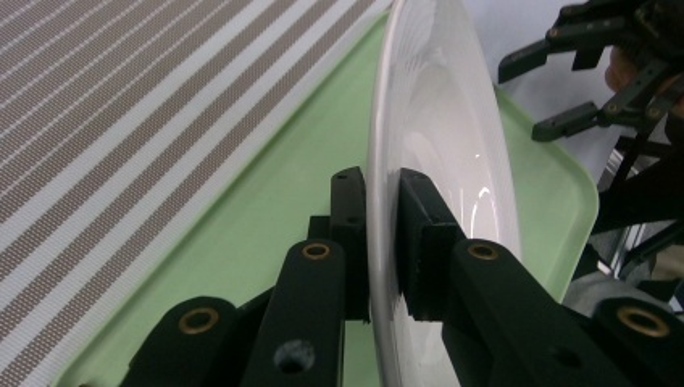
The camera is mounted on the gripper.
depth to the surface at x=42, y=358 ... 0.194 metres
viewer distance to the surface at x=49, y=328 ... 0.197 metres
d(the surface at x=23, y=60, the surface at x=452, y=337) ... 0.284 metres
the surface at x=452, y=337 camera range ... 0.076 metres
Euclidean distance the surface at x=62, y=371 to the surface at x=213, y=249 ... 0.097 metres
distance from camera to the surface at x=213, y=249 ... 0.227 metres
